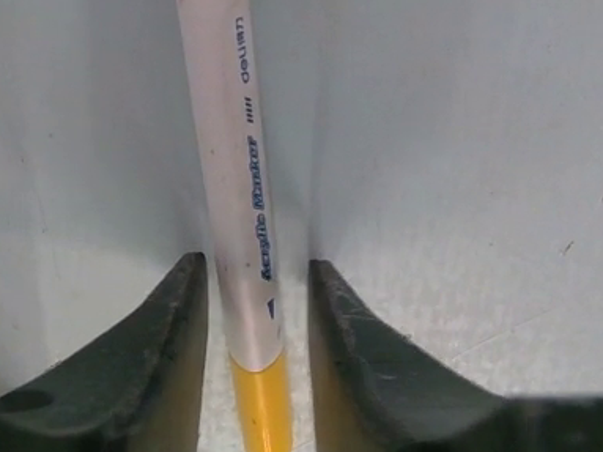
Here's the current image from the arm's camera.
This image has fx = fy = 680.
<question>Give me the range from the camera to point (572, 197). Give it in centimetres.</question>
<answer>Approximately 15.0 centimetres.</answer>
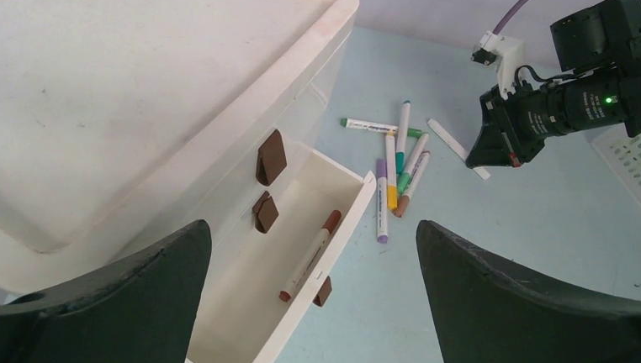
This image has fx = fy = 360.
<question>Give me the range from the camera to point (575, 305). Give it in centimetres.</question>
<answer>Approximately 6.3 centimetres.</answer>
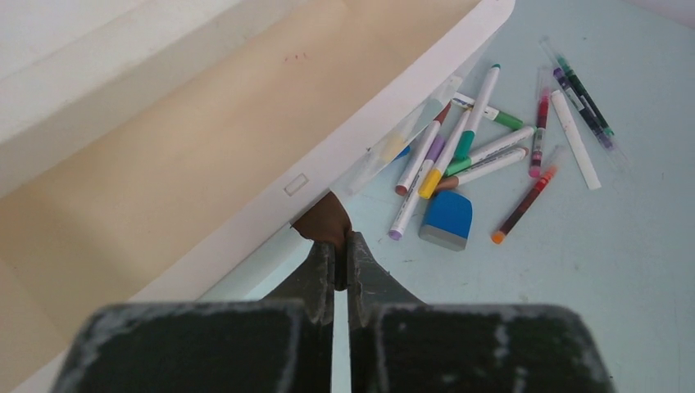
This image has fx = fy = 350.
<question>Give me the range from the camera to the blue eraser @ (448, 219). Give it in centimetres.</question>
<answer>Approximately 34.2 centimetres.</answer>
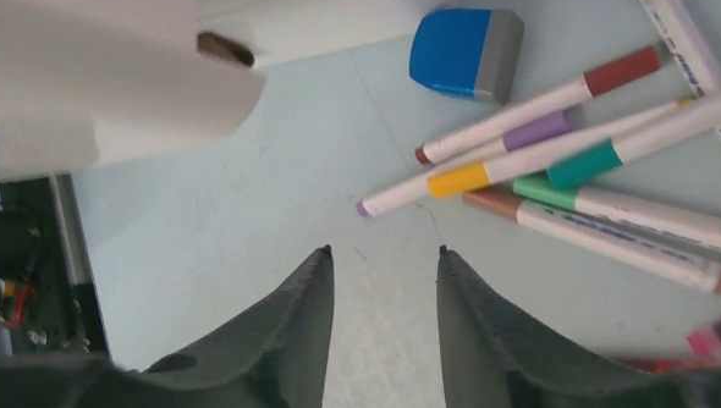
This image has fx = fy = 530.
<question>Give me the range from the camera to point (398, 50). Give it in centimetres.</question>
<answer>Approximately 29.9 centimetres.</answer>
